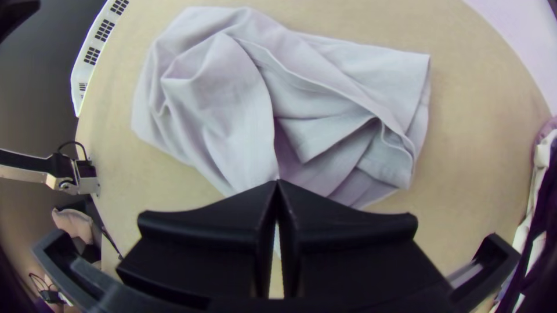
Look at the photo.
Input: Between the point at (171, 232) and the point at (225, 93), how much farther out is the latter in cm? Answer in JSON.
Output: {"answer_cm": 11.8}
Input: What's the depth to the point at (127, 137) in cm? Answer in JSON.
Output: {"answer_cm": 28.0}
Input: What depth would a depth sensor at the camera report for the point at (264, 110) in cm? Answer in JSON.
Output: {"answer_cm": 14.7}
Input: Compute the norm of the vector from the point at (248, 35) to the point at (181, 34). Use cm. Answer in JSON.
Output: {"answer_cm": 7.0}
